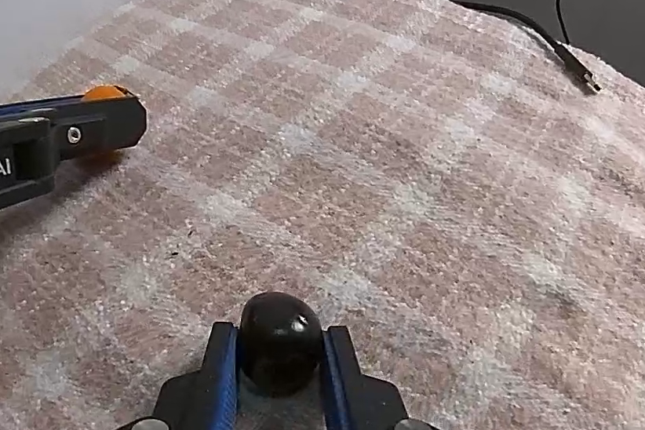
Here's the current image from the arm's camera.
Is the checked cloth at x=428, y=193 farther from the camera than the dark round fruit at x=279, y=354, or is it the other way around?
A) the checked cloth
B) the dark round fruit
A) the checked cloth
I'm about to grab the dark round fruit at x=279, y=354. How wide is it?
2.1 centimetres.
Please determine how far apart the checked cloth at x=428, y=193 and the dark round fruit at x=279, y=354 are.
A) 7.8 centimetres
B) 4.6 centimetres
A) 7.8 centimetres
